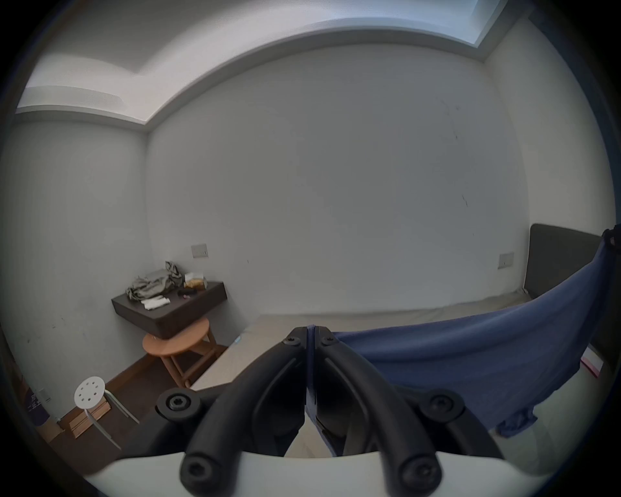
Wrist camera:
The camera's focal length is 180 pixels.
**Question:** Point 166,231 is how far from the camera?
(1) 0.688 m (2) 2.425 m (3) 1.291 m
**Answer:** 3

**Question:** From where this photo was taken, how far away is point 238,148?
(1) 0.342 m (2) 1.022 m (3) 1.766 m (4) 0.591 m
**Answer:** 2

**Question:** camera to point 223,290 distance pls
(1) 2.263 m (2) 1.232 m (3) 0.671 m
**Answer:** 2

**Question:** Quick one: depth of point 369,262?
(1) 1.953 m (2) 2.750 m (3) 1.387 m (4) 0.985 m
**Answer:** 4

